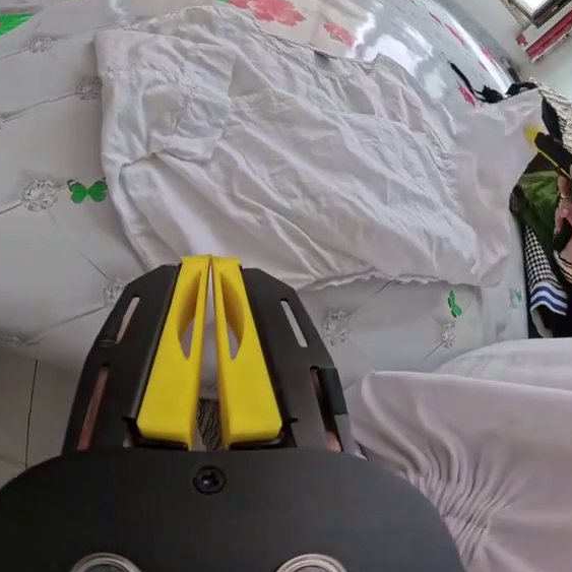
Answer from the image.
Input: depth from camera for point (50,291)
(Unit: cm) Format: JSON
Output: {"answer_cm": 20.4}
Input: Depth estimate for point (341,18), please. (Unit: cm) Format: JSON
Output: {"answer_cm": 52.4}
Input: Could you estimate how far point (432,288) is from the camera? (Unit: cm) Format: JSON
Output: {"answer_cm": 43.1}
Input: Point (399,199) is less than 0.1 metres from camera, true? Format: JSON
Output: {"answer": false}
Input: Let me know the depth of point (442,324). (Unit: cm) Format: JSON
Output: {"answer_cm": 43.2}
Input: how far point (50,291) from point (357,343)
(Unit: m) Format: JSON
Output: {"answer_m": 0.338}
